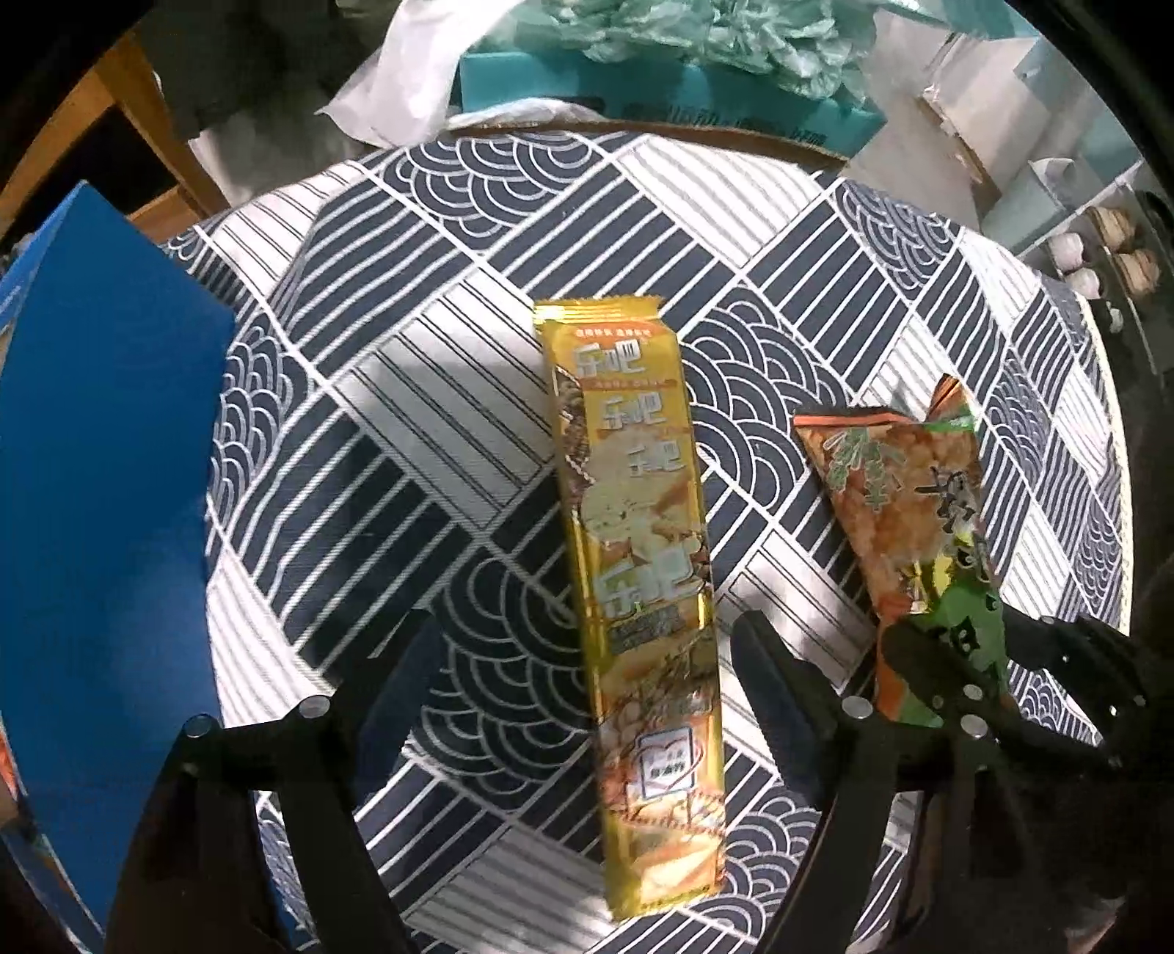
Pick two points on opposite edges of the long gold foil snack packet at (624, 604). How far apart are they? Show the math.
Actual size ≈ 3.8 cm
Edge pixels: (578, 610), (711, 593)
Size in the image = sqrt((711 - 578)^2 + (610 - 593)^2) = 134 px
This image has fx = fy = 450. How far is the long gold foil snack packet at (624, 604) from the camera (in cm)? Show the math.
Distance = focal length * actual size / size in the image = 450 * 3.8 / 134 = 12.8 cm
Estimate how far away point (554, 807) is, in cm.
13.0
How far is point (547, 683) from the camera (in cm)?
13.7
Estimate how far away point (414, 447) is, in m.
0.14
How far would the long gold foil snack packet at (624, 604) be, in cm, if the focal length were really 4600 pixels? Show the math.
Distance = focal length * actual size / size in the image = 4600 * 3.8 / 134 = 130.4 cm
